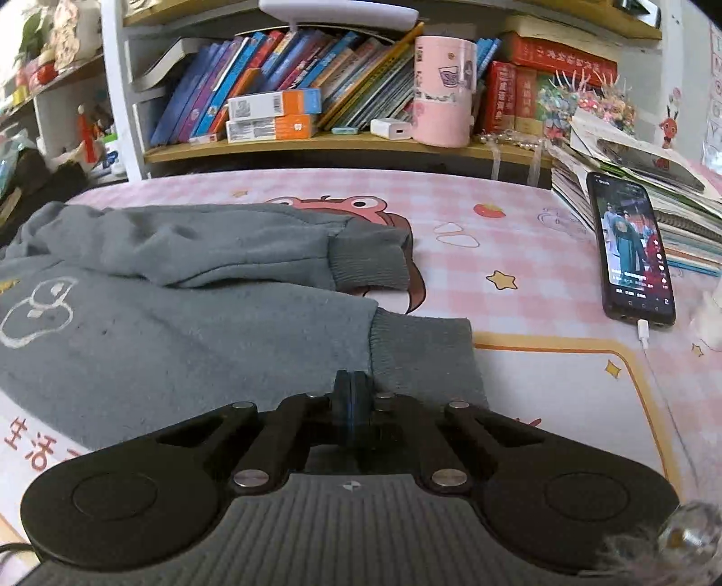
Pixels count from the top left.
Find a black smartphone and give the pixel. (634, 253)
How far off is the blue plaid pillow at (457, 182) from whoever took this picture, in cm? not visible
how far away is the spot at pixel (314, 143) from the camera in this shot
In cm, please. 46.6 centimeters
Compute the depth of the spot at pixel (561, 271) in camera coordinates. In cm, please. 25.4 centimeters
